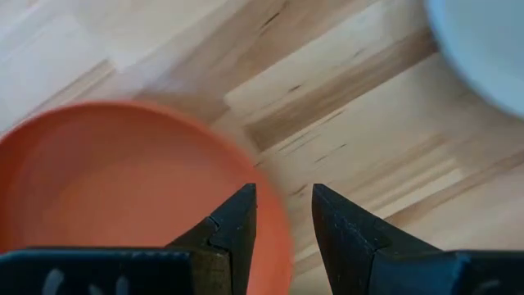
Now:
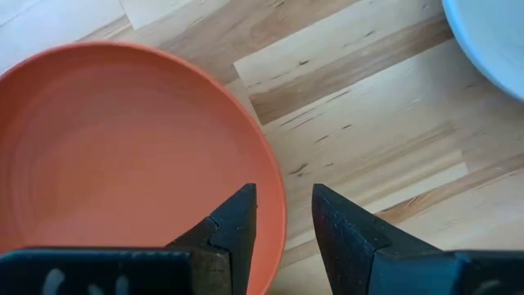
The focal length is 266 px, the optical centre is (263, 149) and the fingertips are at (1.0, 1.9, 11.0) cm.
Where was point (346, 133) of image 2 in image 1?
[343, 151]
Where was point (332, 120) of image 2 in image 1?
[328, 141]
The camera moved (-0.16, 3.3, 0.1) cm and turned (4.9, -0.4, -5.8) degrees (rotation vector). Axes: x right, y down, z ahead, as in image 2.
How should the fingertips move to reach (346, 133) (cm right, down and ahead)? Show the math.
Same point in image 1: (343, 151)
Lens distortion: small
Corrected for the turn = (343, 151) rotated by (-4.9, 0.4, 5.8) degrees = (344, 182)
Shift in y = 182 - 133 = 49 px
Pixels from centre = 182 - 149 = 33 px
Depth = (focal length * move down - pixels from centre * move ahead) / shift = (266 * 3.3 - 33 * 0.1) / 49 = (877.8 - 3.3) / 49 = 874.5 / 49 = 17.8 cm
Right of the camera = (x - centre x) * depth / focal length = (346 - 263) * 17.8 / 266 = 5.6 cm
Down from the camera = (y - centre y) * depth / focal length = (133 - 149) * 17.8 / 266 = -1.1 cm
From the fingertips = (right, down, depth) - fingertips = (5.6, -1.1, 17.8) - (1.0, 1.9, 11.0) = (4.6, -3.0, 6.8) cm
Between the fingers? no
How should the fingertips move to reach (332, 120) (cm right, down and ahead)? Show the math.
Same point in image 1: (328, 141)
Lens distortion: small
Corrected for the turn = (328, 141) rotated by (-4.9, 0.4, 5.8) degrees = (329, 170)
Shift in y = 170 - 120 = 50 px
Pixels from centre = 170 - 149 = 21 px
Depth = (focal length * move down - pixels from centre * move ahead) / shift = (266 * 3.3 - 21 * 0.1) / 50 = (877.8 - 2.1) / 50 = 875.7 / 50 = 17.5 cm
Right of the camera = (x - centre x) * depth / focal length = (332 - 263) * 17.5 / 266 = 4.5 cm
Down from the camera = (y - centre y) * depth / focal length = (120 - 149) * 17.5 / 266 = -1.9 cm
From the fingertips = (right, down, depth) - fingertips = (4.5, -1.9, 17.5) - (1.0, 1.9, 11.0) = (3.5, -3.8, 6.5) cm
Between the fingers? no
